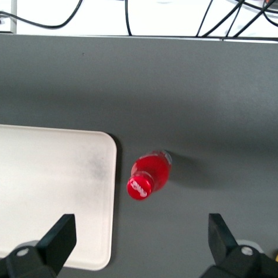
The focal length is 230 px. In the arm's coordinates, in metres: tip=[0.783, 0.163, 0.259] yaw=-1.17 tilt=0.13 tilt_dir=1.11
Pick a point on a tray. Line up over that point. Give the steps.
Tray: at (34, 193)
Going straight down, the gripper lands at: (152, 188)
Offset right in the image ≈ -0.256 m
Offset up in the image ≈ -0.056 m
Image right, in the arm's axes = (cos(yaw), sin(yaw)) = (cos(-1.17), sin(-1.17)) = (0.390, -0.921)
Image up, in the arm's axes = (-sin(yaw), cos(yaw)) = (0.921, 0.390)
Move = offset right * image right + offset up * image up = -0.256 * (0.390, -0.921) + (-0.056) * (0.921, 0.390) = (-0.151, 0.214) m
Goal = tip + move = (0.783, 0.163) + (-0.151, 0.214) = (0.632, 0.377) m
Length of the move = sqrt((-0.151)^2 + 0.214^2) = 0.262 m
Already lined up (within 0.02 m)? 0.262 >= 0.02, so no
